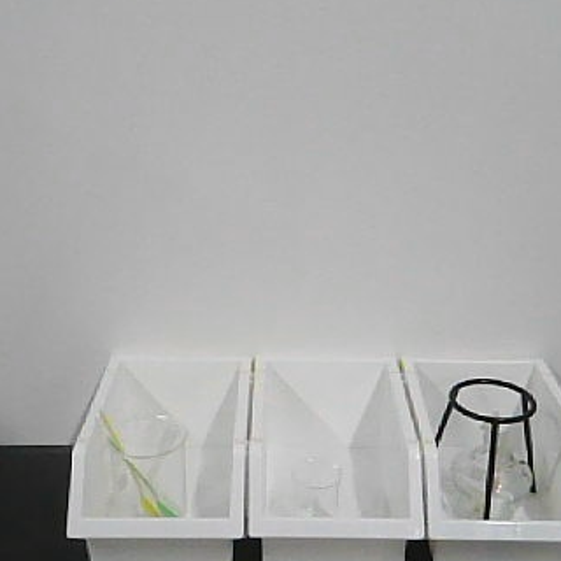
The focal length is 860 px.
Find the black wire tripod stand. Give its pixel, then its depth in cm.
(451, 405), 92.9 cm
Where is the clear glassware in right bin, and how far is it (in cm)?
(486, 475), 85.6 cm
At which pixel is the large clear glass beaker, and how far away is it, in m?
(146, 453), 0.950 m
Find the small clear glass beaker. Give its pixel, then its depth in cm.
(314, 477), 90.5 cm
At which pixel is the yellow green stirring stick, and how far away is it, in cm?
(151, 502), 86.4 cm
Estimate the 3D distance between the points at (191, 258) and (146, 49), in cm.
20.8
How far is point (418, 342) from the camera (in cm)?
92.6
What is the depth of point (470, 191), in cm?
86.1
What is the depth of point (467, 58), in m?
0.813
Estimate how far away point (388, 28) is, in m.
0.802
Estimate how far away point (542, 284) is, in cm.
90.1
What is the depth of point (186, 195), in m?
0.866
